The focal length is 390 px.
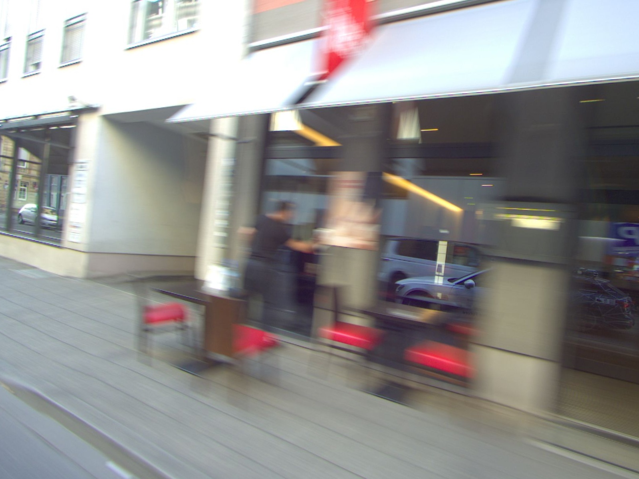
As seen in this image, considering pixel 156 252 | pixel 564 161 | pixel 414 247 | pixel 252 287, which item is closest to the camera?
pixel 564 161

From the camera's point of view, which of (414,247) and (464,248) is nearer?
(414,247)

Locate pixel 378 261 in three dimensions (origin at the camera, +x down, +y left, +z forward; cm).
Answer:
(23, -66, 436)

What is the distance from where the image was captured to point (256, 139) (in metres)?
5.33

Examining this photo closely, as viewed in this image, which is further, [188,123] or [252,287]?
[252,287]

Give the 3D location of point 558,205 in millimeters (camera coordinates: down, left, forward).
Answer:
(-281, -2025, 3257)

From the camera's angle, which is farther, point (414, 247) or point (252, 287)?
point (414, 247)

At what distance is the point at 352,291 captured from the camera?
14.3 feet

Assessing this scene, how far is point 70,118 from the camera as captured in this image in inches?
320

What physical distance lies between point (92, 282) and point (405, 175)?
7.03 metres

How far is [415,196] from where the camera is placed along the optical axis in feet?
38.2

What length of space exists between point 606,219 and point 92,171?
1008 cm

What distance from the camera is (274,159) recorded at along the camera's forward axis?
16.9 ft

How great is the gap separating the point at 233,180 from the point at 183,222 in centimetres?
434

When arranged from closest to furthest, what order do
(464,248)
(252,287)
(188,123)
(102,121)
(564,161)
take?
(564,161) < (188,123) < (252,287) < (102,121) < (464,248)

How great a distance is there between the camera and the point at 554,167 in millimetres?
3345

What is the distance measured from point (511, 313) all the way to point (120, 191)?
748cm

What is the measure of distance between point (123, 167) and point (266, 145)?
4.12 meters

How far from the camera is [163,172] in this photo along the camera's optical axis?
8.76 m

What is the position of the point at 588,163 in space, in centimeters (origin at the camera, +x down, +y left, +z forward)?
(-65, -239, 341)

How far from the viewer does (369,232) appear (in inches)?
170

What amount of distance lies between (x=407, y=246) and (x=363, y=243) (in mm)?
7297

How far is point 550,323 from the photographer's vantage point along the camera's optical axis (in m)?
3.29
